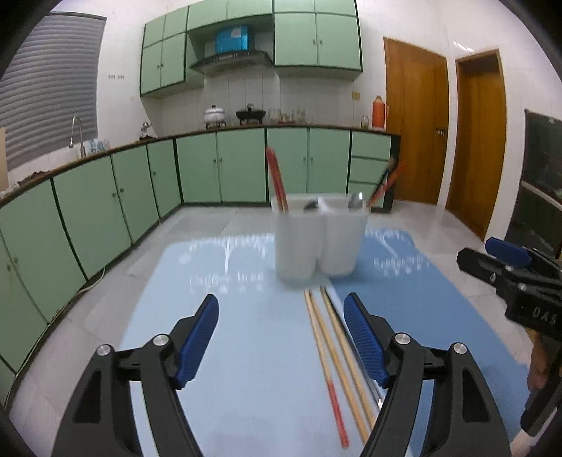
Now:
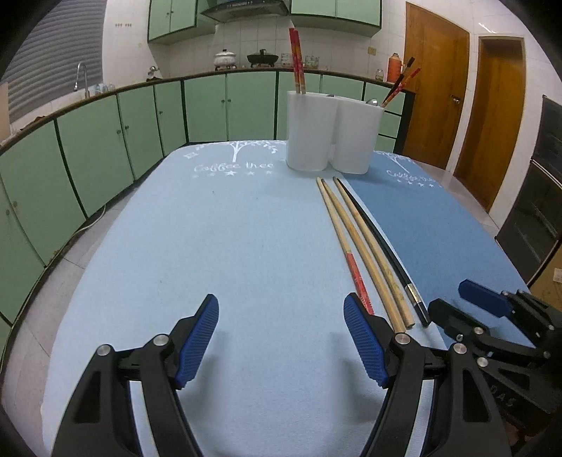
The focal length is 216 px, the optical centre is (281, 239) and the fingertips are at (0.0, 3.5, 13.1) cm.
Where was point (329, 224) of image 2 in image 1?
[315, 349]
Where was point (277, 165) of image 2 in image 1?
[267, 275]
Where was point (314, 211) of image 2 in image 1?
[301, 335]
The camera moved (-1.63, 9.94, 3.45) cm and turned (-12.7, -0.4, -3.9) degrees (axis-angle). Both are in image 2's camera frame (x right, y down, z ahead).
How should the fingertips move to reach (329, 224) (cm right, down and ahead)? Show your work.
In image 1: (315, 349)
Lens distortion: too large to triangulate
Depth by eye ≈ 22.9 cm
Right of the camera = (x − centre x) × depth / focal length = (329 − 281) × 22.9 / 216 = 5.1 cm
Down from the camera = (y − centre y) × depth / focal length = (224 − 239) × 22.9 / 216 = -1.6 cm
From the fingertips = (right, down, depth) − fingertips = (5.1, -1.6, 22.9) − (0.0, 3.5, 13.1) = (5.1, -5.1, 9.8) cm
Would the fingertips close on that exact spot? no
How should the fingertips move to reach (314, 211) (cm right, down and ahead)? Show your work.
In image 1: (301, 335)
Lens distortion: too large to triangulate
Depth by eye ≈ 24.6 cm
Right of the camera = (x − centre x) × depth / focal length = (314 − 281) × 24.6 / 216 = 3.8 cm
Down from the camera = (y − centre y) × depth / focal length = (211 − 239) × 24.6 / 216 = -3.2 cm
From the fingertips = (right, down, depth) − fingertips = (3.8, -3.2, 24.6) − (0.0, 3.5, 13.1) = (3.8, -6.7, 11.5) cm
Would the fingertips close on that exact spot? no
